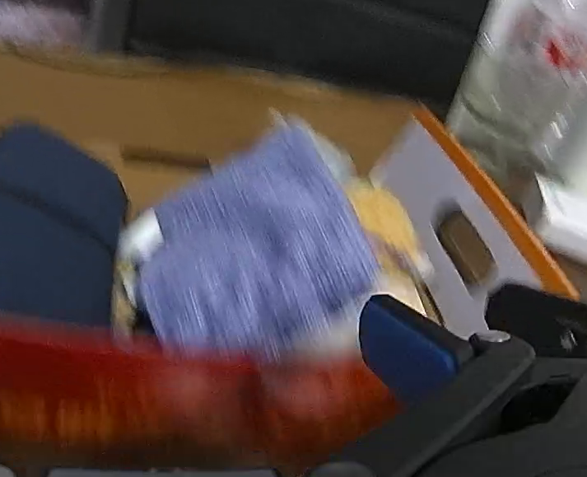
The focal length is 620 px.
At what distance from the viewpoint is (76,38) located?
1.327 feet

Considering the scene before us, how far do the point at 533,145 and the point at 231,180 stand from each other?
1.103ft

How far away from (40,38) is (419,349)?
362 mm

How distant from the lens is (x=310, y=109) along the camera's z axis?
389mm

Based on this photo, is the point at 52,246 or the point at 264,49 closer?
the point at 52,246

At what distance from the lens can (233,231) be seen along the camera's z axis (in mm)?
264

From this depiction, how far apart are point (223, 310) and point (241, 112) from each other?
0.188 m

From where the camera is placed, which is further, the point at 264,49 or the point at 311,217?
the point at 264,49

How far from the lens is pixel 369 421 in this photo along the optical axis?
0.221 m

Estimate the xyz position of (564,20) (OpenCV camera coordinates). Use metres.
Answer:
(0.267, -0.192, 0.521)

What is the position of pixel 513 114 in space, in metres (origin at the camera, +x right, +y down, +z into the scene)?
(0.188, -0.097, 0.490)

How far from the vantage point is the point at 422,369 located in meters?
0.117

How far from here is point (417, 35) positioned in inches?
16.79

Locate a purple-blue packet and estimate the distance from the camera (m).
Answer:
(254, 247), 0.247 m

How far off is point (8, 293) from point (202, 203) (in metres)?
0.123

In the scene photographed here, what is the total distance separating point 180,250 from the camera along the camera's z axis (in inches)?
10.29

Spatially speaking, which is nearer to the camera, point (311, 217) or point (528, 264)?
point (311, 217)

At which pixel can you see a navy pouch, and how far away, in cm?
[32, 231], 21.4 cm

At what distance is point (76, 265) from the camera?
8.66 inches
